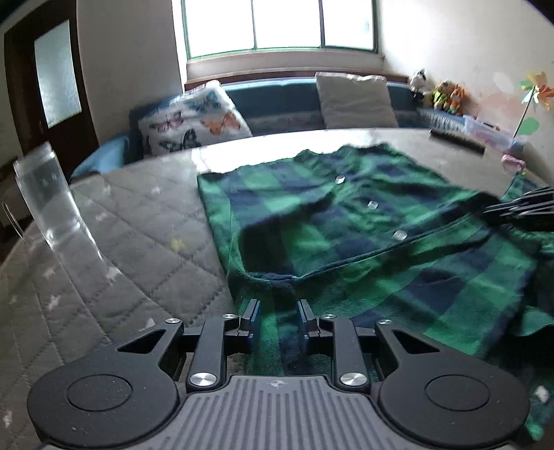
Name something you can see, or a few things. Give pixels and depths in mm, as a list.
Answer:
- green plaid shirt [346,221]: 270 mm

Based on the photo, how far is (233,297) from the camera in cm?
18.8

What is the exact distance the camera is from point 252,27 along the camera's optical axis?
1.908 meters

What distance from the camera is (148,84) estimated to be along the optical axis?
1.474 meters

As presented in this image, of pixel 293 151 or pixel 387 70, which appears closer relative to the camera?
pixel 293 151

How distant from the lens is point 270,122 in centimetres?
173.1

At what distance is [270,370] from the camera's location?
0.126m

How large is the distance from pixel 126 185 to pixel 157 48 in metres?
1.706

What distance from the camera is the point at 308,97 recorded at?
169.0 centimetres

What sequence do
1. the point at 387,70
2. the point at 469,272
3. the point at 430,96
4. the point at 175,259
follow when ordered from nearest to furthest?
the point at 469,272, the point at 175,259, the point at 430,96, the point at 387,70

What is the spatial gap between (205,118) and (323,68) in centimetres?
148.3

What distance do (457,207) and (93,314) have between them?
1.370 feet

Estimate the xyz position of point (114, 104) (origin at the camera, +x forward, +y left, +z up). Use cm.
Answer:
(147.1, 126.4, 106.3)

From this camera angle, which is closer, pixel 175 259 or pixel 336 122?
pixel 175 259

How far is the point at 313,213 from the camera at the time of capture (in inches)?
11.22

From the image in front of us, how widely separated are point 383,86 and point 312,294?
2.057 meters

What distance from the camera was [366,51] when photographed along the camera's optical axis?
2195mm

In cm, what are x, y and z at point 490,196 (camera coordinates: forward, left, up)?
(25.7, -28.9, 6.3)
